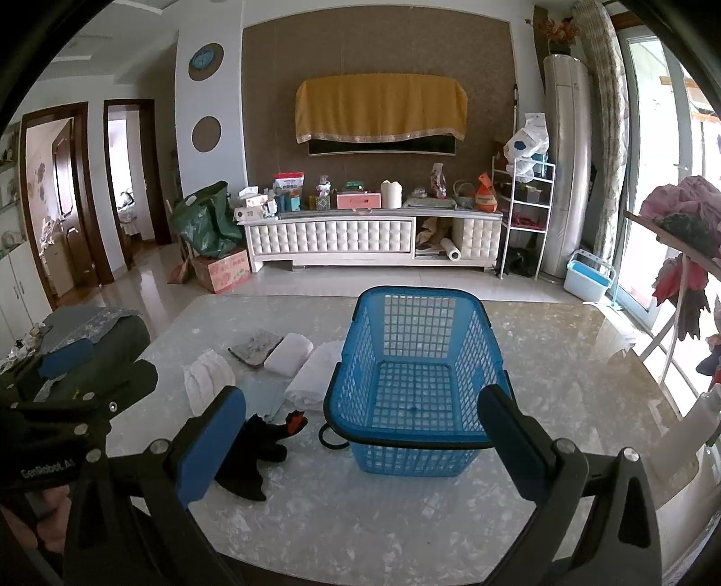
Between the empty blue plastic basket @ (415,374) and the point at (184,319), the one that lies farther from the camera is the point at (184,319).
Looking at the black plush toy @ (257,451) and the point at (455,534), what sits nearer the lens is the point at (455,534).
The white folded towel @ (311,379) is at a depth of 15 inches.
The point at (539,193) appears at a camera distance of 54 inches.
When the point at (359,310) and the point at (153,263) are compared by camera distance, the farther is the point at (153,263).
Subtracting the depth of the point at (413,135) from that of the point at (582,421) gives -49 inches.
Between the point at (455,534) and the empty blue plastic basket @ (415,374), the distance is 10 inches.
